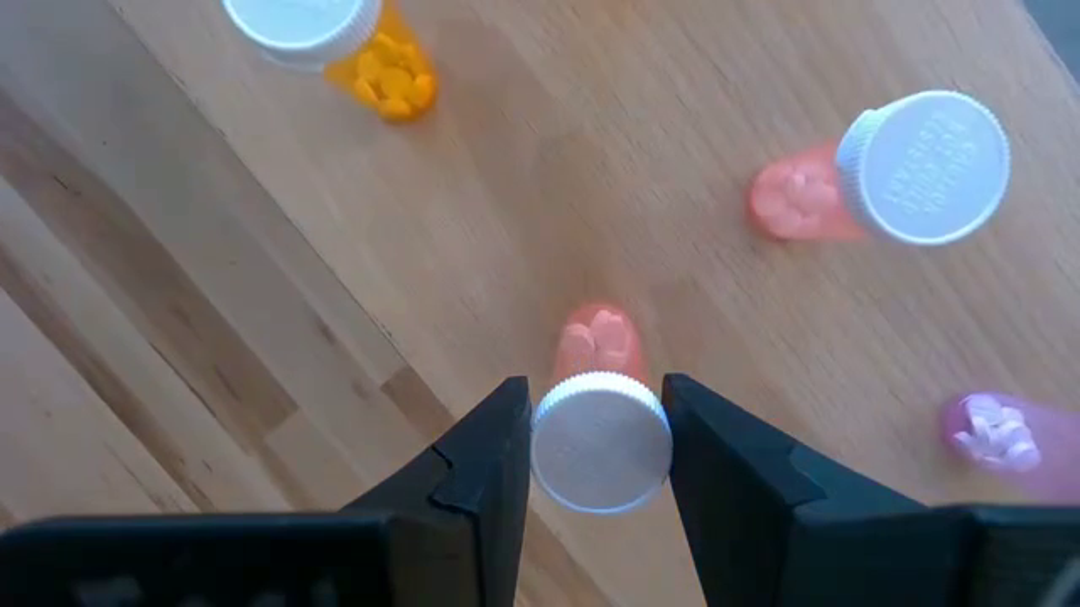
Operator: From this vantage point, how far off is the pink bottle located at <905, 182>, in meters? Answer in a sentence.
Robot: The pink bottle located at <905, 182> lies at roughly 0.094 m from the camera.
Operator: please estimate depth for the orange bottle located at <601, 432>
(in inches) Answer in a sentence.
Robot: Measured from the camera, the orange bottle located at <601, 432> is 3.8 in away.
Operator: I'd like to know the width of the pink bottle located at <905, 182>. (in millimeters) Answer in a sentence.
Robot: The pink bottle located at <905, 182> has a width of 22 mm.
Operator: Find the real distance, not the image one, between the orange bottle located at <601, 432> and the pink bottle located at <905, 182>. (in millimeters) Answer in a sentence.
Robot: The 3D distance between the orange bottle located at <601, 432> and the pink bottle located at <905, 182> comes to 68 mm.
